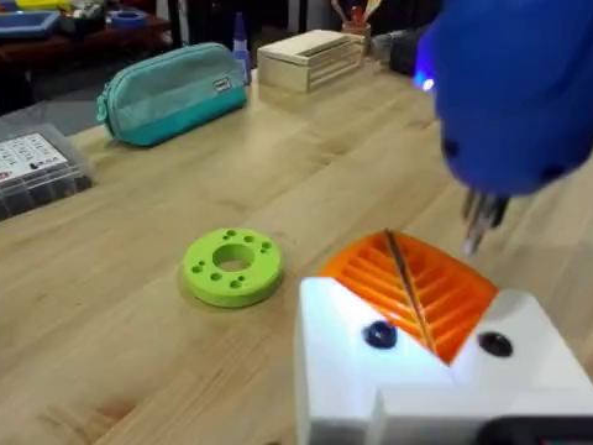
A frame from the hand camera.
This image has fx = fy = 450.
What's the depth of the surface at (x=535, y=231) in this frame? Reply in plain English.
The surface at (x=535, y=231) has a depth from the camera of 488 mm.
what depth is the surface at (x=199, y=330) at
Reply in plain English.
From the lens, the surface at (x=199, y=330) is about 361 mm away.
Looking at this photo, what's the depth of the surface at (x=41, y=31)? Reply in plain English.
Measured from the camera, the surface at (x=41, y=31) is 1296 mm away.
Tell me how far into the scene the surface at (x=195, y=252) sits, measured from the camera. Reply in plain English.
From the lens, the surface at (x=195, y=252) is about 405 mm away.
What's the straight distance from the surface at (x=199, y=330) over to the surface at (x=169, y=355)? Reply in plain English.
The Euclidean distance from the surface at (x=199, y=330) to the surface at (x=169, y=355) measures 31 mm.
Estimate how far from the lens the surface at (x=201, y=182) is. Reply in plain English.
The distance between the camera and the surface at (x=201, y=182) comes out to 539 mm.
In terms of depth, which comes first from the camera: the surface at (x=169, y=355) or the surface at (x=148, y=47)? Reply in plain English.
Comparing the surface at (x=169, y=355) with the surface at (x=148, y=47), the nearer to the camera is the surface at (x=169, y=355).
